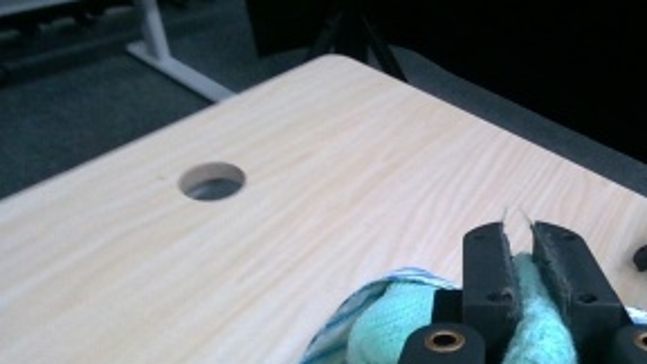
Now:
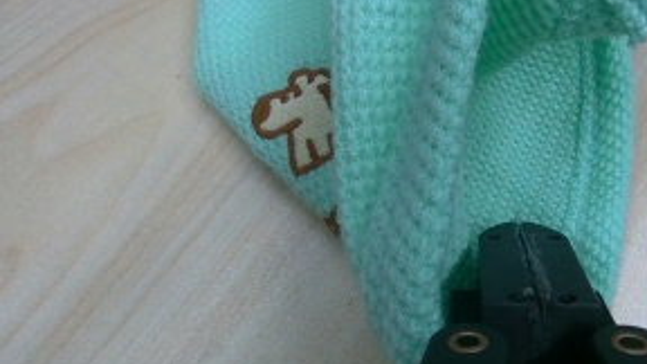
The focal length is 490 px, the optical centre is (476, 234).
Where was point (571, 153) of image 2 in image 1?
out of view
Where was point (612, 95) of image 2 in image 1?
out of view
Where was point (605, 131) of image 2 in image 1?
out of view
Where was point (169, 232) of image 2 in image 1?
out of view
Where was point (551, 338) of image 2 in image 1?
moved
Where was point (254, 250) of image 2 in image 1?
out of view
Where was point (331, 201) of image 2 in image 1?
out of view
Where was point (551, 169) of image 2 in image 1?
out of view
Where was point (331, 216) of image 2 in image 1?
out of view
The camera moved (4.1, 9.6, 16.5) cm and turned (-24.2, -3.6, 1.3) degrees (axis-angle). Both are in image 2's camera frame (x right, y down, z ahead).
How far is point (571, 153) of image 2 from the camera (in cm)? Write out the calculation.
Same point in image 1: out of view, so can't triangulate
Depth by eye ≈ 10.6 cm
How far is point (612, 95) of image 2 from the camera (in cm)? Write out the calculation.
Same point in image 1: out of view, so can't triangulate
Depth by eye ≈ 10.9 cm
